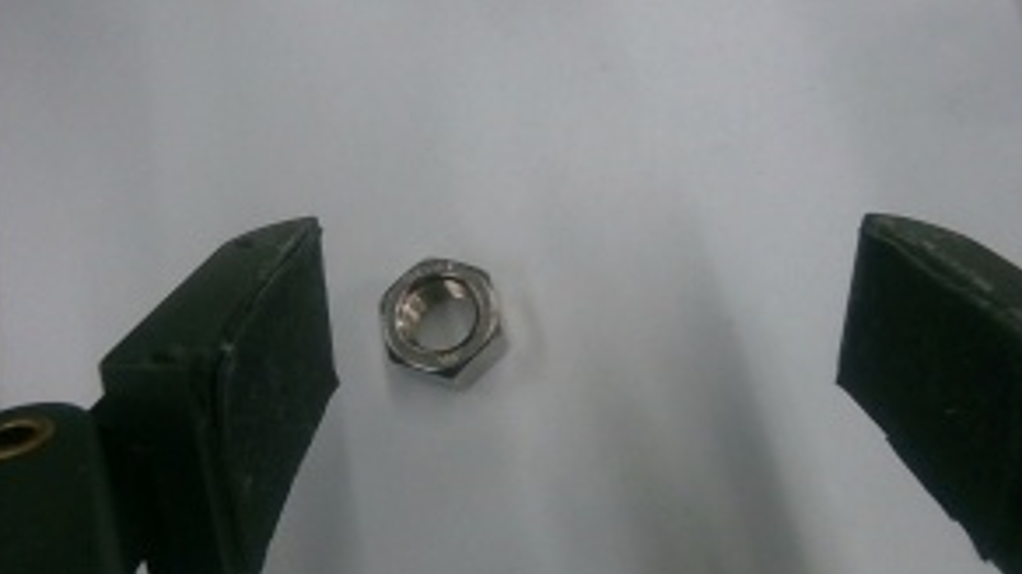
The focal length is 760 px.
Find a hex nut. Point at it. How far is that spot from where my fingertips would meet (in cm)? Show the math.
Where the fingertips would meet: pixel (594, 331), depth: about 11.2 cm
Hex nut: pixel (439, 281), depth: about 13.7 cm
Forward = object depth - fingertip depth = 13.7 - 11.2 = 2.5 cm
Right of the fingertips: about -2.6 cm
Down from the fingertips: about -0.7 cm
Distance = sqrt(forward^2 + right^2 + down^2) = sqrt(2.5^2 + (-2.6)^2 + (-0.7)^2) = 3.7 cm
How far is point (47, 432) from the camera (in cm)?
6.8
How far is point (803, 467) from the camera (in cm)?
13.2
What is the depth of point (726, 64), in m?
0.16
